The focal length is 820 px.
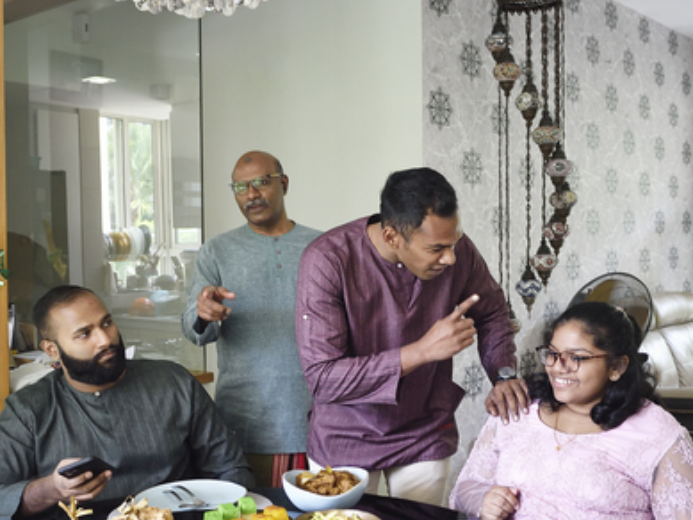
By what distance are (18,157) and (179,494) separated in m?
1.64

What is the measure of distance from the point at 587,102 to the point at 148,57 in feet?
10.4

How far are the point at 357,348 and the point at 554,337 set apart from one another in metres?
0.50

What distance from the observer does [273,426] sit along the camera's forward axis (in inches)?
94.9

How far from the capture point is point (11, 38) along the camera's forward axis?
2918 millimetres

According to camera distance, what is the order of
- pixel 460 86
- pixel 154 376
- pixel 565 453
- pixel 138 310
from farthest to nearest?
pixel 460 86
pixel 138 310
pixel 154 376
pixel 565 453

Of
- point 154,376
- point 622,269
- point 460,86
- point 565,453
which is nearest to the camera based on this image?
point 565,453

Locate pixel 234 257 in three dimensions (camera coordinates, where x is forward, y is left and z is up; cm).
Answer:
(248, 34, 1)

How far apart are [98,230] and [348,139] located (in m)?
1.37

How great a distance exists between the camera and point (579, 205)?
212 inches

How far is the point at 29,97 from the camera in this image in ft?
9.64

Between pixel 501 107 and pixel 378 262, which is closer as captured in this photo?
pixel 378 262

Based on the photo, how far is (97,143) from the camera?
316cm

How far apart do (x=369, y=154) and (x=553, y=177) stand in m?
0.89

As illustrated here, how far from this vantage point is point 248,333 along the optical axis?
2441mm

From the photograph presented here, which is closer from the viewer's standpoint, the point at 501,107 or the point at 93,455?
the point at 93,455

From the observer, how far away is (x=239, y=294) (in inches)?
97.0

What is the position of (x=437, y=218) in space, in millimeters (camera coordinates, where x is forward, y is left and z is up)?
(1874, -209, 95)

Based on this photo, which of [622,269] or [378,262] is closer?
[378,262]

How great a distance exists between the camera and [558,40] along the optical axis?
178 inches

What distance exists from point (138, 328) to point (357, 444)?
1586mm

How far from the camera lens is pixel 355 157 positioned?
4.00 m

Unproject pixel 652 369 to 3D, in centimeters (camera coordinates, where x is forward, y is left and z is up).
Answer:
(476, -182, -65)
